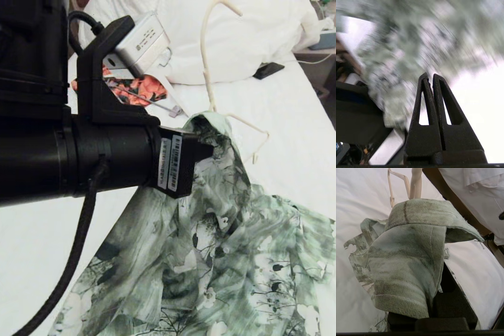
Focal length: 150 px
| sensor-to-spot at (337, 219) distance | 42 cm |
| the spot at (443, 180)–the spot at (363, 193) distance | 79 cm |
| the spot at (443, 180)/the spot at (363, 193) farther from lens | The spot at (443, 180) |
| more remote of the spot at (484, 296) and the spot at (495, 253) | The spot at (495, 253) |
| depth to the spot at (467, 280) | 51 cm |
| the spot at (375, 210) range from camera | 47 cm |
